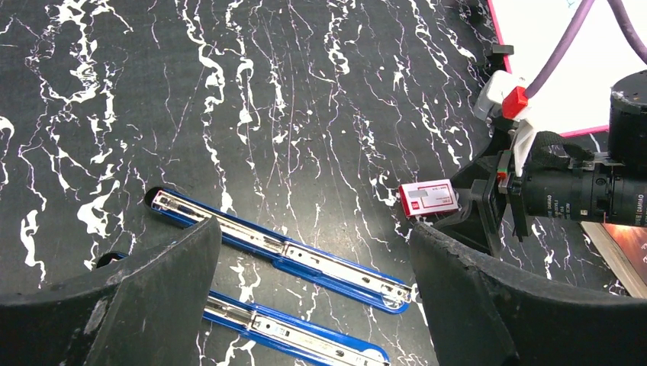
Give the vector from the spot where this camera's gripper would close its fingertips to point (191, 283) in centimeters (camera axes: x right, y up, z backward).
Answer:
(-4.2, -1.7, 3.3)

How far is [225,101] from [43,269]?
0.244 m

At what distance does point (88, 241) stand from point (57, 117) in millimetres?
140

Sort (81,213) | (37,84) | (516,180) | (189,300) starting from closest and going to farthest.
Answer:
(189,300), (516,180), (81,213), (37,84)

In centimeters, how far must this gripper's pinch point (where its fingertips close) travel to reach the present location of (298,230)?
21.3

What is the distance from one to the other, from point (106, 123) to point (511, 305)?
40.0 centimetres

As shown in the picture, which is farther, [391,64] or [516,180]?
[391,64]

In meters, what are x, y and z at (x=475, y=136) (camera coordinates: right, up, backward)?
(0.223, 0.070, -0.463)

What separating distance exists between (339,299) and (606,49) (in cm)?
45.3

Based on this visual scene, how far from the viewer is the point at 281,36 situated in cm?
44.5

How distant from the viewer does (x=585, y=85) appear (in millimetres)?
408

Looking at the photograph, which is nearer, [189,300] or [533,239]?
[189,300]

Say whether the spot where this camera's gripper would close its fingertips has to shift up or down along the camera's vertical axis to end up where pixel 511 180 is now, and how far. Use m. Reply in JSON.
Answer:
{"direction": "up", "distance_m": 0.023}

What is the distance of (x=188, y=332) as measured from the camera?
11.5cm

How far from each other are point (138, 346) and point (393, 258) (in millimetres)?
322

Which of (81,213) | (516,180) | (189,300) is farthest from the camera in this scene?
(81,213)

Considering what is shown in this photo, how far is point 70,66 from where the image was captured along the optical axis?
363 millimetres

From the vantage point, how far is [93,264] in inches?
11.98

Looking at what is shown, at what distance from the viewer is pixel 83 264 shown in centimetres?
30.3

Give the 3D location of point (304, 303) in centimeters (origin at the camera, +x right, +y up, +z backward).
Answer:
(-1.3, -11.9, -33.6)

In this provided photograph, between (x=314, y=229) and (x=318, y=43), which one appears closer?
(x=314, y=229)

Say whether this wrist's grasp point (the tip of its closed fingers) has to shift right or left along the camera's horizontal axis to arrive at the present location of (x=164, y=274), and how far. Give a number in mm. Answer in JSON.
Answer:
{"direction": "left", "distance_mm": 43}

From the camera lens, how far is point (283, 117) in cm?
40.3

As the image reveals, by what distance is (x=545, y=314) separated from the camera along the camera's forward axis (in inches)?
2.34

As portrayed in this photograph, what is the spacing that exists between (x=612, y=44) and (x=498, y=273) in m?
0.501

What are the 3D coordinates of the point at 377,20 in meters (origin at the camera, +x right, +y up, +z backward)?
(0.091, 0.252, -0.498)

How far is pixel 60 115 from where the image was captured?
0.343 m
